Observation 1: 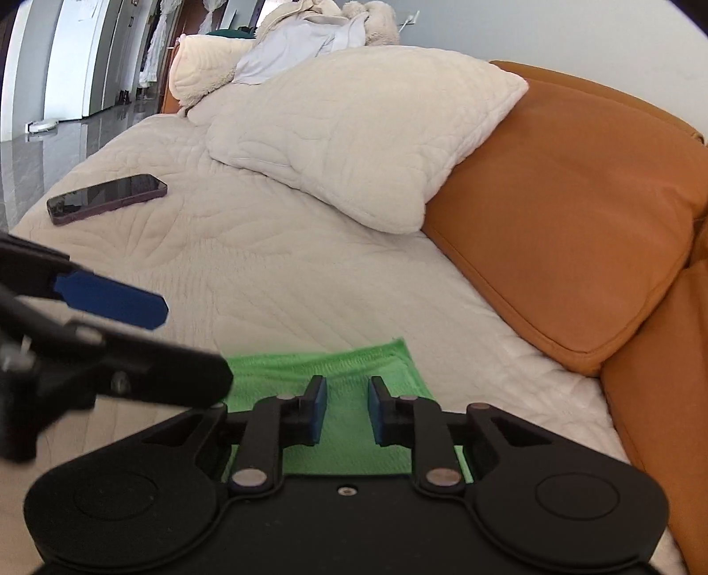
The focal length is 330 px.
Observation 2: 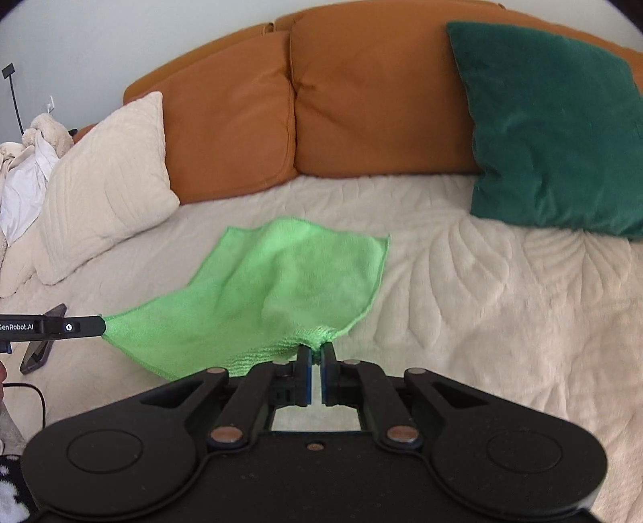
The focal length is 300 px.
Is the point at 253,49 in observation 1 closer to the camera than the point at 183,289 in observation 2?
no
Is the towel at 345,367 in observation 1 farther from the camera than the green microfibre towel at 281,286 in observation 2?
no
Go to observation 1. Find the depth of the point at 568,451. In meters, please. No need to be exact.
0.06 metres
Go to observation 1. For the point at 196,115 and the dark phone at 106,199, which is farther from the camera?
the point at 196,115
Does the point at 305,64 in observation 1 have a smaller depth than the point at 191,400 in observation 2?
no
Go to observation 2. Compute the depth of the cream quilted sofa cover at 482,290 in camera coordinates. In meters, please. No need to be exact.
0.24 metres
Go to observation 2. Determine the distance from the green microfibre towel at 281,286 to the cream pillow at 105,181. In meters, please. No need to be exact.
0.44 metres
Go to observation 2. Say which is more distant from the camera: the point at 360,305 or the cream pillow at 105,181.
the cream pillow at 105,181
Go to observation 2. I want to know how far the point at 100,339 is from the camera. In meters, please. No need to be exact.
0.30 metres
